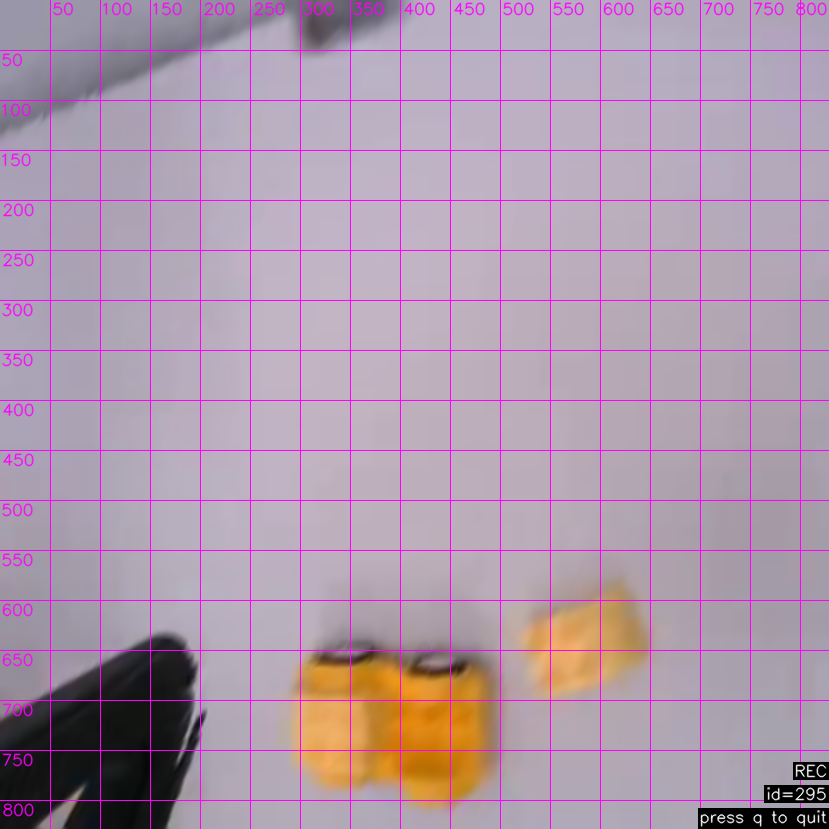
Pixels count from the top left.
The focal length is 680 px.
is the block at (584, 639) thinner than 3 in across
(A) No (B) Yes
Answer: (B) Yes
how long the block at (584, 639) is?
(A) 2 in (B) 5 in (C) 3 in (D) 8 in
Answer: (A) 2 in
